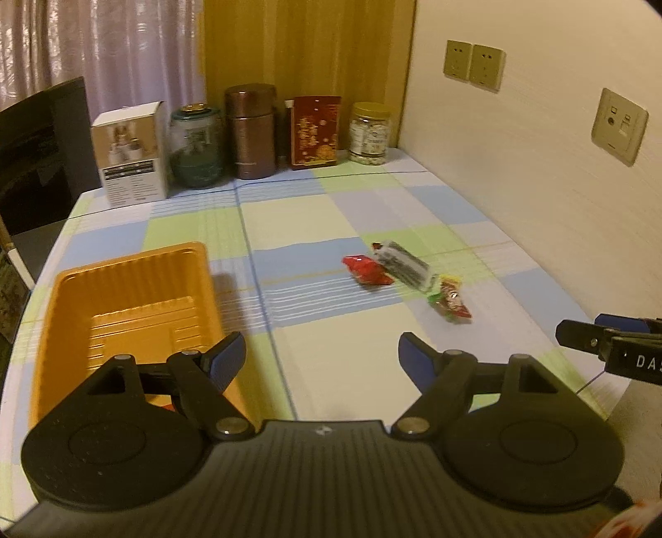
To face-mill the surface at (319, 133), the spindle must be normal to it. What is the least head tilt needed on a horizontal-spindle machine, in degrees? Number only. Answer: 1
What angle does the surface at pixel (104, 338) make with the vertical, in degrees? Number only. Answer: 87
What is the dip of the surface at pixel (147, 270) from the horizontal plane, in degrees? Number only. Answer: 76
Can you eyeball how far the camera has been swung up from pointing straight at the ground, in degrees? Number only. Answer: 48
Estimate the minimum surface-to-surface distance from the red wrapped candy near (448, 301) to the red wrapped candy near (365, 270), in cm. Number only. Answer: 5.7
